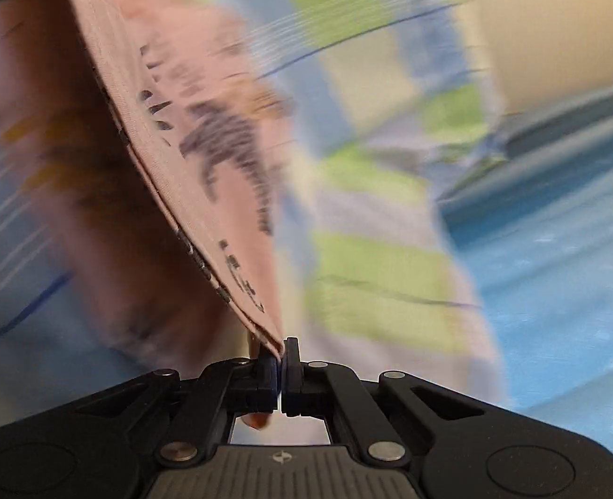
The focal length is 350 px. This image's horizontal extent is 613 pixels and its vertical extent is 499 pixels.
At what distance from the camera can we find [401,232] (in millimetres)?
436

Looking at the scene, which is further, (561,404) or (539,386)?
(539,386)

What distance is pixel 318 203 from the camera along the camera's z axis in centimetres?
46.3

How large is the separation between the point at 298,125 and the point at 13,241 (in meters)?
0.511

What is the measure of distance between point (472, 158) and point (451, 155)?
73 mm

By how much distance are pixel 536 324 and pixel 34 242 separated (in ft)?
1.982

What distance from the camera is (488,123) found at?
0.641 meters

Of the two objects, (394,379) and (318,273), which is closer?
(394,379)

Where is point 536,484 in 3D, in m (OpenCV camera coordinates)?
(0.040, 0.038, 0.039)

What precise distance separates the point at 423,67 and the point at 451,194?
0.267 metres

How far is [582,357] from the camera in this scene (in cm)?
38.9

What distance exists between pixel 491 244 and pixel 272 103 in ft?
1.650

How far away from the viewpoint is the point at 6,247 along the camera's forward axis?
0.097 meters

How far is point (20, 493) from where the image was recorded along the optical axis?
32 millimetres

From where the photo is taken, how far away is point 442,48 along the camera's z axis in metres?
0.551

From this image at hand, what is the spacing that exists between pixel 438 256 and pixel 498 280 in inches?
9.30

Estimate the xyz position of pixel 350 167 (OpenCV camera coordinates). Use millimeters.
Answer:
(75, -141, 589)

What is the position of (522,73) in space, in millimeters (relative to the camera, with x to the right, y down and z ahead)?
(648, -532, 810)

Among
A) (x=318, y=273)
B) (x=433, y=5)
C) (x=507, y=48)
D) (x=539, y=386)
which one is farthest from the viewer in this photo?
(x=507, y=48)

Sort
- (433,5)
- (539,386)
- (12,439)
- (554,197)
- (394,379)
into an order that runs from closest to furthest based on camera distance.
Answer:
(12,439)
(394,379)
(539,386)
(433,5)
(554,197)

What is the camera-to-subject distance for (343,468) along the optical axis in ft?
0.167

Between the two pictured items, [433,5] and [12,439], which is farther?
[433,5]

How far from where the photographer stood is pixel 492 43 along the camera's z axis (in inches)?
30.01
